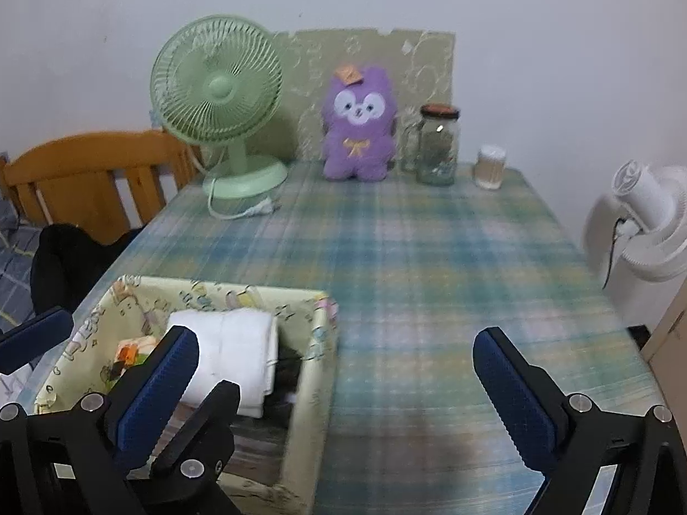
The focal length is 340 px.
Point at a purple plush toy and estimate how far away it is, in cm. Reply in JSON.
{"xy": [357, 111], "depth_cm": 58.8}
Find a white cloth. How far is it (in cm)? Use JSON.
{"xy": [238, 340], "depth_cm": 21.5}
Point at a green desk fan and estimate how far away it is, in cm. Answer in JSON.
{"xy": [216, 76], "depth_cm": 44.7}
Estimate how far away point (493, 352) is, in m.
0.094
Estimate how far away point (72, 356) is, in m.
0.195
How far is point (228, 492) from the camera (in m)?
0.128
